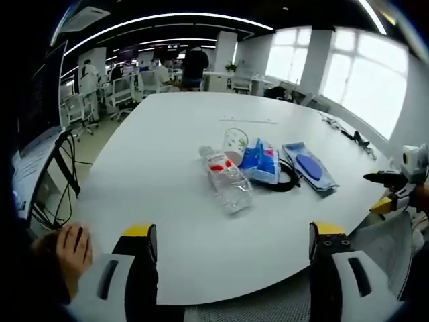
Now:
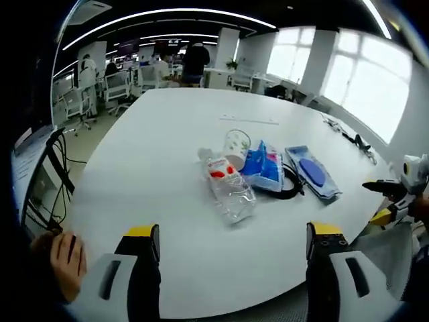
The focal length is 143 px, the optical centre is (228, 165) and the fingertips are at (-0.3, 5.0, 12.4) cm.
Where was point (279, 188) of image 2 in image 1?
[275, 180]
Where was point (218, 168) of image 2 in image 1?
[217, 162]
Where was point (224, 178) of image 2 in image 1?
[223, 170]
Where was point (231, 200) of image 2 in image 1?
[230, 192]
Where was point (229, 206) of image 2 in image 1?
[228, 197]
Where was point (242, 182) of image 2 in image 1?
[239, 174]
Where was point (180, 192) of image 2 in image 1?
[182, 187]
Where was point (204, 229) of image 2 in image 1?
[204, 219]
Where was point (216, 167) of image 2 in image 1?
[215, 161]
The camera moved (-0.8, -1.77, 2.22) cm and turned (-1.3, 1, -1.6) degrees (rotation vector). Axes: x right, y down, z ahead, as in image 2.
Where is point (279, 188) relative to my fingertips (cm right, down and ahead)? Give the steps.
In image 1: (275, 180)
Lens distortion: small
With the camera's turn undone = (275, 180) rotated by (1.3, -1, 1.6) degrees = (272, 178)
Disparity in y = 178 - 188 = -10 px
Pixels from centre = 178 - 165 = 13 px
Depth = (focal length * move down - pixels from centre * move ahead) / disparity = (143 * (-1.77) - 13 * 2.22) / (-10) = (-253.11 - 28.86) / (-10) = -281.97 / (-10) = 28.2 cm
Right of the camera: about 10.6 cm
Down from the camera: about 4.7 cm
Offset = (right, down, depth) - fingertips = (10.6, 4.7, 28.2) - (-0.3, 5.0, 12.4) = (10.9, -0.3, 15.8) cm
Would closing now pinch that exact spot? no
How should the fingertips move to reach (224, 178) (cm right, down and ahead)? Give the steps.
In image 1: (223, 170)
Lens distortion: small
With the camera's turn undone = (223, 170) rotated by (1.3, -1, 1.6) degrees = (220, 167)
Disparity in y = 167 - 178 = -11 px
Pixels from centre = 167 - 165 = 2 px
Depth = (focal length * move down - pixels from centre * move ahead) / disparity = (143 * (-1.77) - 2 * 2.22) / (-11) = (-253.11 - 4.44) / (-11) = -257.55 / (-11) = 23.4 cm
Right of the camera = (x - centre x) * depth / focal length = (224 - 228) * 23.4 / 143 = -0.7 cm
Down from the camera = (y - centre y) * depth / focal length = (178 - 165) * 23.4 / 143 = 2.1 cm
Offset = (right, down, depth) - fingertips = (-0.7, 2.1, 23.4) - (-0.3, 5.0, 12.4) = (-0.4, -2.9, 11.0) cm
Would closing now pinch that exact spot? no
